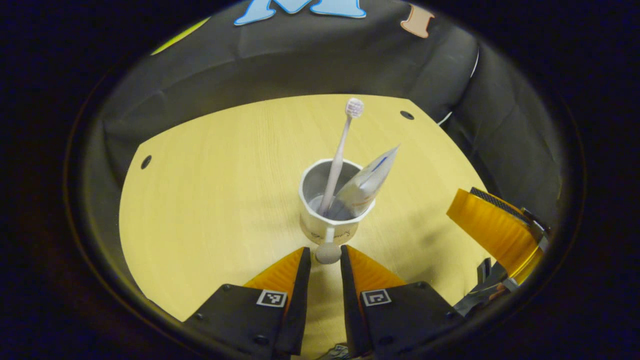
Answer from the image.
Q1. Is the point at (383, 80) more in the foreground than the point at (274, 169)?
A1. no

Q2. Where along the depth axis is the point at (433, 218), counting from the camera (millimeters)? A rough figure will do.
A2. 276 millimeters

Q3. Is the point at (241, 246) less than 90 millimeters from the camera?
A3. no

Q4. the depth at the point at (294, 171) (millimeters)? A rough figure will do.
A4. 303 millimeters

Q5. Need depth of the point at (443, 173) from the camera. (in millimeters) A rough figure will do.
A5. 346 millimeters

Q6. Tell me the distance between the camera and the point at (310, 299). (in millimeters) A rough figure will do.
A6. 185 millimeters

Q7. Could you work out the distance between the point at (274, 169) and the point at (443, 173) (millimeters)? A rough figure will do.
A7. 430 millimeters

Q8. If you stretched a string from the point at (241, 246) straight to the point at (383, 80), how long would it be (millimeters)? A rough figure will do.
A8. 712 millimeters

